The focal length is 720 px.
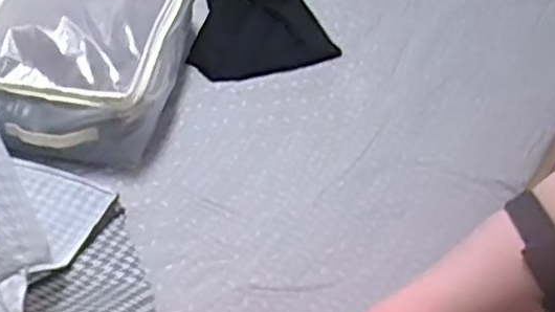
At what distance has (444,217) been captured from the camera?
49.11 inches

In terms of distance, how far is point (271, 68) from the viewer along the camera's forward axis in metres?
1.51

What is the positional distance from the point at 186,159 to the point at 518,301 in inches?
34.93

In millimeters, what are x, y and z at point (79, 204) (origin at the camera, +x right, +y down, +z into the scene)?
(-325, 79, 1151)

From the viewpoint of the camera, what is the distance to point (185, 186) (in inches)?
49.49

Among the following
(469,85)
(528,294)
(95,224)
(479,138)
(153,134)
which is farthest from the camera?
(469,85)

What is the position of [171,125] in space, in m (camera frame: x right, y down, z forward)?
(-0.195, -0.057, 1.312)

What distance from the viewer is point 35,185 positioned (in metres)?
1.13

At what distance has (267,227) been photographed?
47.05 inches

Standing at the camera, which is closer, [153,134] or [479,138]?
[153,134]

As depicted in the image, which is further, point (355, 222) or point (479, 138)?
point (479, 138)

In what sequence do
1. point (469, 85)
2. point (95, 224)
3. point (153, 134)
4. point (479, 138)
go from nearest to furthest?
1. point (95, 224)
2. point (153, 134)
3. point (479, 138)
4. point (469, 85)

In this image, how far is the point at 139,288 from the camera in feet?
3.47

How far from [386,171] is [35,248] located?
2.182 ft

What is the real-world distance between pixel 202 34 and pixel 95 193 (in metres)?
0.47

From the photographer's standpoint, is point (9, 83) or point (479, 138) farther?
point (479, 138)

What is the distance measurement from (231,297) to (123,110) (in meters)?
0.35

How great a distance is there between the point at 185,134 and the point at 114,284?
0.38m

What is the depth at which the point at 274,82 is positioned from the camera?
4.718ft

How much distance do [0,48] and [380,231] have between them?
2.331 ft

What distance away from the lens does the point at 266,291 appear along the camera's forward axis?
111.9 centimetres

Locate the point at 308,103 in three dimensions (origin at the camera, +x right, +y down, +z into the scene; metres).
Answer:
(0.057, -0.100, 1.405)

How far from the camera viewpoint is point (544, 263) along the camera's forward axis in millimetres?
448
